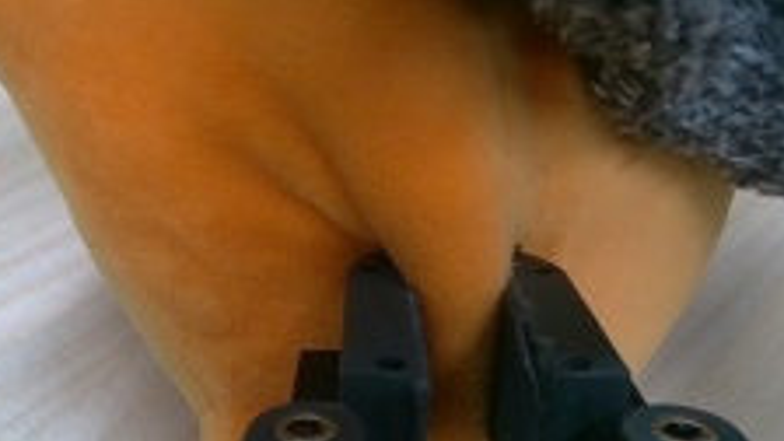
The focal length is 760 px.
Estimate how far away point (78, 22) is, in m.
0.09
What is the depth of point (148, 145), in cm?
9.4
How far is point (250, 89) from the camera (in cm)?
10.6
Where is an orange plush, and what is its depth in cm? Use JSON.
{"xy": [299, 110], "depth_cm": 10.5}
